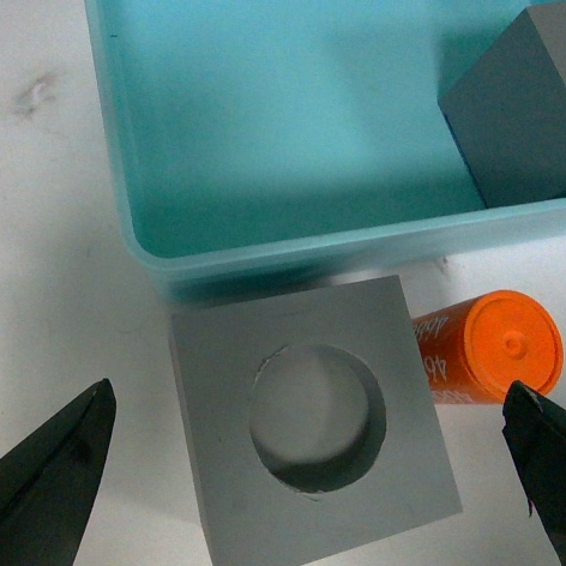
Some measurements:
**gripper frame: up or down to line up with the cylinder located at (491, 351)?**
It's down in the gripper's frame.

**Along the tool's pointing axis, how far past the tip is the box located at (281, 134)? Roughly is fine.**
Estimated 0.21 m.

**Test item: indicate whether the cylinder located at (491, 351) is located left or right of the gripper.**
I'd say right.

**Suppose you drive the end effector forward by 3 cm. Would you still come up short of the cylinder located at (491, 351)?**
yes

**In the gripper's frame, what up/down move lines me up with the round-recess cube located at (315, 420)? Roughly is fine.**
Move the gripper 0.06 m down.

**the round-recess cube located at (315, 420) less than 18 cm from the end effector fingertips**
yes

